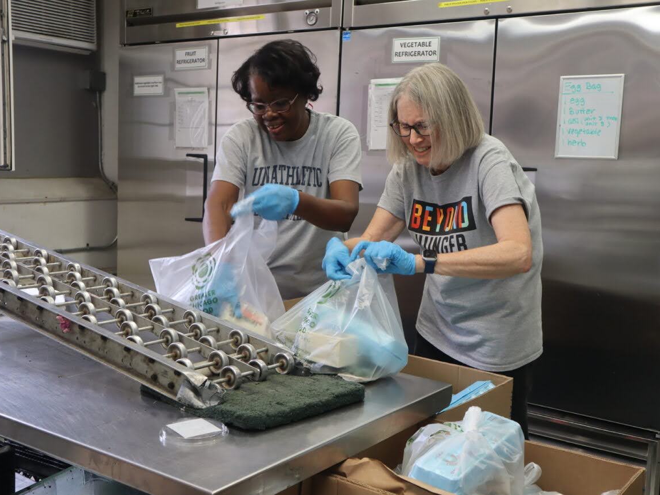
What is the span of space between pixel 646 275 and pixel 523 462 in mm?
1444

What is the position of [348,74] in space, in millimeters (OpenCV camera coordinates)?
(82, -748, 2931)

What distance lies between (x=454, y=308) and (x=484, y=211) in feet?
0.82

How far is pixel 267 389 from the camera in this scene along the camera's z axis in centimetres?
107

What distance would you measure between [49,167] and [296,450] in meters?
3.42

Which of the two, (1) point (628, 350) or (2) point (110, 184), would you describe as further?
(2) point (110, 184)

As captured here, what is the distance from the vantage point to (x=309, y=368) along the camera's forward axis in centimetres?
121

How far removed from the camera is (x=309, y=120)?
1969 millimetres

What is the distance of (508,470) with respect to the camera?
1065 mm

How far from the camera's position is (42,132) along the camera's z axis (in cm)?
383

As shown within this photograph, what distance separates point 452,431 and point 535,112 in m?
1.73

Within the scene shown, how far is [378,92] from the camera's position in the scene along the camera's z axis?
286 centimetres

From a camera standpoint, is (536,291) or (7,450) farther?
(536,291)

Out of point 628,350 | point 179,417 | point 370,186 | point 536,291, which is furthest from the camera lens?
point 370,186

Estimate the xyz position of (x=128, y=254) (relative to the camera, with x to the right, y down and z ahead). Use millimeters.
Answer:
(-1107, 36, 3758)

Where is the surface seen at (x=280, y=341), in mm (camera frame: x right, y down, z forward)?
(-98, 188, 1360)

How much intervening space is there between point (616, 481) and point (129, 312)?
0.90 meters

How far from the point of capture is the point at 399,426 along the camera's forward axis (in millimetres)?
1124

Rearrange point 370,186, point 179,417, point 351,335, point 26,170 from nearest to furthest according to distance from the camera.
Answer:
point 179,417 → point 351,335 → point 370,186 → point 26,170

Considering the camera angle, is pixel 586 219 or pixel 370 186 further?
pixel 370 186

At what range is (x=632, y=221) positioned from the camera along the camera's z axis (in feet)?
7.73

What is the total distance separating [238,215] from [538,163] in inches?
54.8

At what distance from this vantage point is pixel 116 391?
1.12 meters
